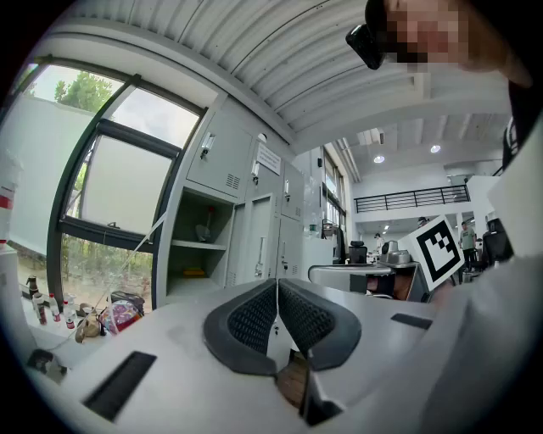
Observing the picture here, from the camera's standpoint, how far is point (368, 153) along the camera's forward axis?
15.077 ft

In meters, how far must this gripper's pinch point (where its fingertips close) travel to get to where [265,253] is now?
0.309

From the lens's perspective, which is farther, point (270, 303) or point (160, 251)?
point (160, 251)

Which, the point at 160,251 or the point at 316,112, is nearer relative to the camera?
the point at 160,251

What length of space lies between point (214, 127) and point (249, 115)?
3.642 feet

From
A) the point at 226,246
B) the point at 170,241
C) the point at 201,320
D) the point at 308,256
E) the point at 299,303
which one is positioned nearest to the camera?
the point at 201,320

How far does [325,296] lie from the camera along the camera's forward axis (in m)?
0.074

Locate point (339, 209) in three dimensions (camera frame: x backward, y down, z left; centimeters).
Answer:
(-475.9, -26.3, -264.7)

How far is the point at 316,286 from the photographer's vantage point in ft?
0.291

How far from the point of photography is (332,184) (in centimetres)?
445.0

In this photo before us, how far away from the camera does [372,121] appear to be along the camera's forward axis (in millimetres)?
1058

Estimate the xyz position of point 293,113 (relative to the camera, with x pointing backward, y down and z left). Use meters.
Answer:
(-1.478, -1.430, -0.275)

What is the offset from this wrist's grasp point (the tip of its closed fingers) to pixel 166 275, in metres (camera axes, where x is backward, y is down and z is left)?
(-0.240, 0.153, 0.382)

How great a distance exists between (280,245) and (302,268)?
0.341 m

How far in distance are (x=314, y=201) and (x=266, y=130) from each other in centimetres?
113.8

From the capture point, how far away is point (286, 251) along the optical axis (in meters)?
0.842

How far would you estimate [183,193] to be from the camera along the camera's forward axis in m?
0.506

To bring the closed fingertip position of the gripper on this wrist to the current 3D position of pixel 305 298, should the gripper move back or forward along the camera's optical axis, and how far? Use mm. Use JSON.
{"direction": "back", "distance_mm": 36}

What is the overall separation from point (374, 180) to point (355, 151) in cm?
207.9

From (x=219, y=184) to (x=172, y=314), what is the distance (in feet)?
1.854

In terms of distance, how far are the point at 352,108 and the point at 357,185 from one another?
609.6cm

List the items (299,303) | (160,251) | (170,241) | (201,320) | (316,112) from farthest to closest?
(316,112) > (170,241) > (160,251) > (299,303) > (201,320)

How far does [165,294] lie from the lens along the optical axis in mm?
334

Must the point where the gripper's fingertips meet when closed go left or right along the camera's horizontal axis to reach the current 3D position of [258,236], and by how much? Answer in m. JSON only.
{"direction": "left", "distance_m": 0.061}

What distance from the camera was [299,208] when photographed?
1.023 metres

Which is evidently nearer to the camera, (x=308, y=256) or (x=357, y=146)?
(x=308, y=256)

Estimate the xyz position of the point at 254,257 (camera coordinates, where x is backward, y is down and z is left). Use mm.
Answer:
(-443, 147, 65)
